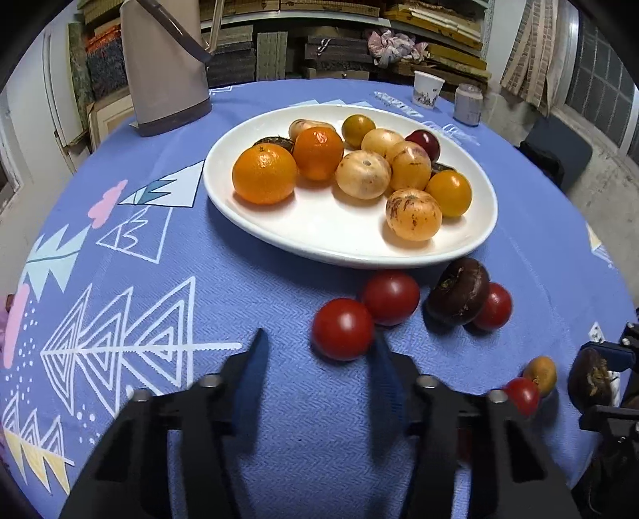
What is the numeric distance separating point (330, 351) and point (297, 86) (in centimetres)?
58.6

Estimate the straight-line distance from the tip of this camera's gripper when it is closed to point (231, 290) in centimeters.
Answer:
6.1

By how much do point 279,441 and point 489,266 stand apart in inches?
7.60

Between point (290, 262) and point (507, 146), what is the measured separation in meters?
0.539

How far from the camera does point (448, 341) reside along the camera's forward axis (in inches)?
5.13

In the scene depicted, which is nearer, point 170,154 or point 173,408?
point 173,408

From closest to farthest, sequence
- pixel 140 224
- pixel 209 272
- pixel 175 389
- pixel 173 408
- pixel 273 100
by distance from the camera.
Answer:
pixel 173 408
pixel 175 389
pixel 209 272
pixel 140 224
pixel 273 100

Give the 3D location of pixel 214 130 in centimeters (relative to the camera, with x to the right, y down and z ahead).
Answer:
(-15.7, -20.9, 29.6)

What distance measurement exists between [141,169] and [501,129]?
75.28 inches

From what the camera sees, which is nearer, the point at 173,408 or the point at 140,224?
the point at 173,408

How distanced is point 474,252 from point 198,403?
0.685 feet

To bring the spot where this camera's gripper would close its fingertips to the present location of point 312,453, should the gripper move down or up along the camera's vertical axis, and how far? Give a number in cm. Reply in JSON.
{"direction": "down", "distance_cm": 5.1}

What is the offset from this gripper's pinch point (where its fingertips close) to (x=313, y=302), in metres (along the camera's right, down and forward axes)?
(-0.004, -0.017, 0.013)

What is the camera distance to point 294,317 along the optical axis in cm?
13.7

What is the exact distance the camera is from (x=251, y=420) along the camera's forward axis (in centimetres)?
10.1

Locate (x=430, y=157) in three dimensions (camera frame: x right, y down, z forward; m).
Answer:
(0.108, -0.113, 0.207)

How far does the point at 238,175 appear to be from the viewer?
0.153 meters

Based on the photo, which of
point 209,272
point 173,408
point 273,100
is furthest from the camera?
point 273,100

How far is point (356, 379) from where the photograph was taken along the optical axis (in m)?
0.117

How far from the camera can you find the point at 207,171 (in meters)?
0.160

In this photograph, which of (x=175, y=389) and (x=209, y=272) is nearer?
(x=175, y=389)

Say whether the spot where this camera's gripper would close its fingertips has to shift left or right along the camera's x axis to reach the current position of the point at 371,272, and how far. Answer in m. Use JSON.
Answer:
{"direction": "right", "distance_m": 0.033}

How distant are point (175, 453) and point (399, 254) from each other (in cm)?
18.0

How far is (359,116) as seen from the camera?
0.218 m

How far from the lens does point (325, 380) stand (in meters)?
0.117

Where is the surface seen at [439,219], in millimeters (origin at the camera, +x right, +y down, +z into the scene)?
(77, -34, 144)

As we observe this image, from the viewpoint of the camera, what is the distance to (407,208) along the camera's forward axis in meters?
0.141
